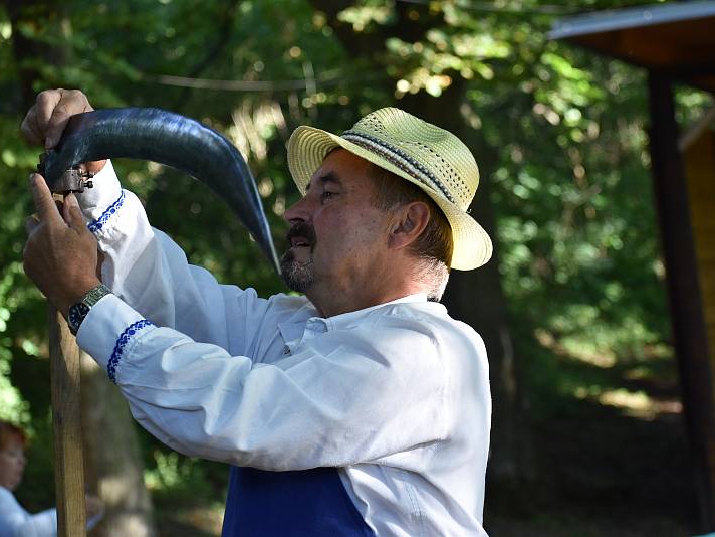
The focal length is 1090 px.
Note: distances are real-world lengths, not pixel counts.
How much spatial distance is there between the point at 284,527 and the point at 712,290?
235 inches

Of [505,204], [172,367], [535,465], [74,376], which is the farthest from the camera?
[505,204]

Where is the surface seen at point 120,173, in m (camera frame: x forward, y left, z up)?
(5.75, 1.25, 0.50)

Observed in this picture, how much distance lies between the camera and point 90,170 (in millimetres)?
2209

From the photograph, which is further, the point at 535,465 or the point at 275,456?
the point at 535,465

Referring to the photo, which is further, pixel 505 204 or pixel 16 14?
pixel 505 204

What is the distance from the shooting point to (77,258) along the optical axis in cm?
193

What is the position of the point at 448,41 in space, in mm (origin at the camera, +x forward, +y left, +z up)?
(6701, -559, 1392)

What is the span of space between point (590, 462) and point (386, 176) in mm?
8727

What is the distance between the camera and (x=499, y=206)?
461 inches

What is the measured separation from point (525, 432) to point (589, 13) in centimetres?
352

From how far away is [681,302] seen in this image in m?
6.99

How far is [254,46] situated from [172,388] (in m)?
9.15

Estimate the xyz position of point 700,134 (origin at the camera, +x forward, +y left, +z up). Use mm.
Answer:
(7370, -2318, 906)

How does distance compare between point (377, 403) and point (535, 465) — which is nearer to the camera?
point (377, 403)

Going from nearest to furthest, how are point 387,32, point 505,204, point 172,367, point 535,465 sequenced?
point 172,367
point 387,32
point 535,465
point 505,204

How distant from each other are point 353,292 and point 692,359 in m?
5.19

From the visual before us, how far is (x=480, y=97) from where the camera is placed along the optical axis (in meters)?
10.9

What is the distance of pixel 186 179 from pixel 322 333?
27.6 ft

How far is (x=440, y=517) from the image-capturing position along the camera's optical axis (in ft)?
6.67

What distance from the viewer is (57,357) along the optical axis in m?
2.19

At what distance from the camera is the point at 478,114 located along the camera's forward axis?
38.8 ft

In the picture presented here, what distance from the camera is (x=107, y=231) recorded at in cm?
224
